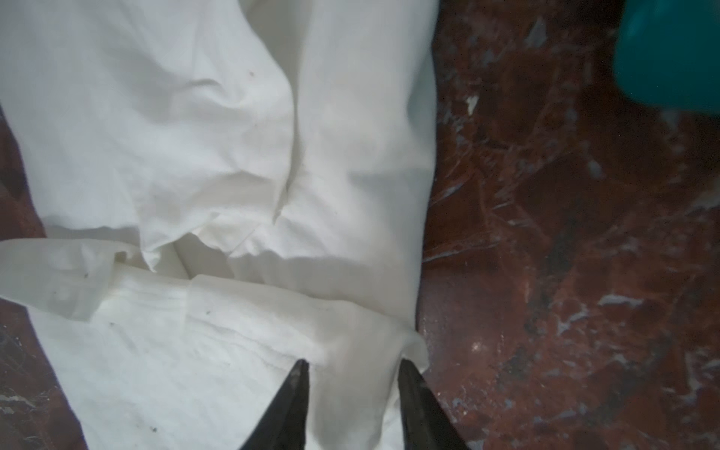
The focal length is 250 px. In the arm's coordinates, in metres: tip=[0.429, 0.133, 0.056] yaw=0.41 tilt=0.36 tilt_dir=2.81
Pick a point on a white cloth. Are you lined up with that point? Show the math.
White cloth: at (223, 132)
Spot straight below the gripper: (370, 307)
Offset right in the image ≈ -0.063 m
Offset up in the image ≈ 0.083 m
Image right, in the arm's axes = (cos(yaw), sin(yaw)) = (cos(0.41), sin(0.41)) = (0.917, 0.399)
Image up, in the arm's axes = (-sin(yaw), cos(yaw)) = (-0.399, 0.917)
Move = offset right × image right + offset up × image up = -0.063 × (0.917, 0.399) + 0.083 × (-0.399, 0.917) = (-0.091, 0.051) m
Goal = tip + move = (0.429, 0.133) + (-0.091, 0.051) = (0.338, 0.184) m
Distance to move = √((-0.091)² + 0.051²) = 0.104 m
Lined up (within 0.02 m)? 0.104 ≥ 0.02, so no
